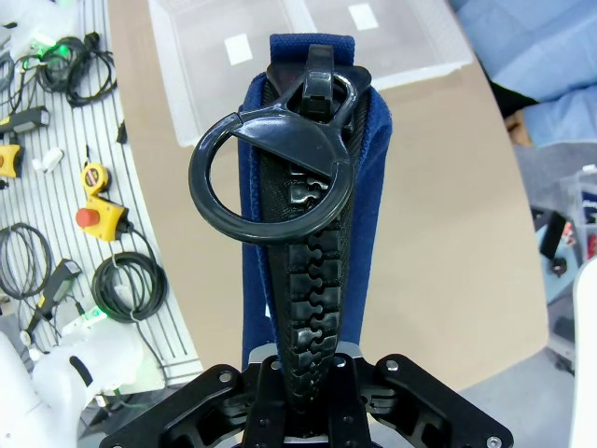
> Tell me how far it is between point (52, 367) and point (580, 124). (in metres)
~0.950 m
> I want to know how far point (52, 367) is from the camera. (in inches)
Point (52, 367) sits about 16.2 in away.
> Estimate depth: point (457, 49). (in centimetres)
The depth is 40.5 cm.
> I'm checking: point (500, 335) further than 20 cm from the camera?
yes
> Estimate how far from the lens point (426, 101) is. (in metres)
Somewhere near 0.477 m.
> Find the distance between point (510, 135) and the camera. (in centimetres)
I'd say 53.7 cm.
